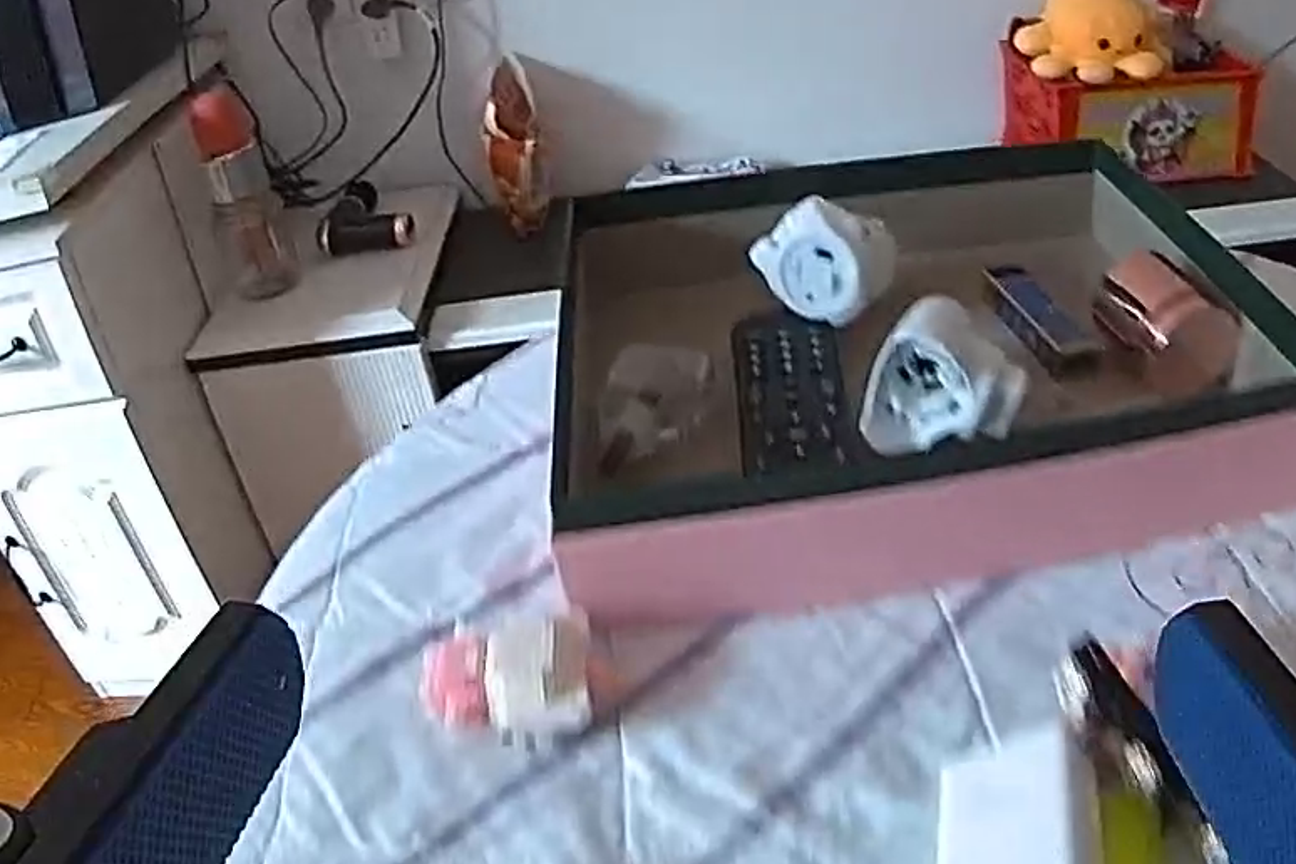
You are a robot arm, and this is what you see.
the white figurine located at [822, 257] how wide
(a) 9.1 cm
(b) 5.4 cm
(b) 5.4 cm

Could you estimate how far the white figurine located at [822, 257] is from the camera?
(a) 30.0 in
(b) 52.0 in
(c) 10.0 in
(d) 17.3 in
(d) 17.3 in

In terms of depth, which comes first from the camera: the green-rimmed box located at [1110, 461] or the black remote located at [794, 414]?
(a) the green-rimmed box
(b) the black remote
(a) the green-rimmed box

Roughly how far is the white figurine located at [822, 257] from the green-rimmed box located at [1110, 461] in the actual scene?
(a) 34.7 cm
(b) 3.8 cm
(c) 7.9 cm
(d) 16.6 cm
(d) 16.6 cm

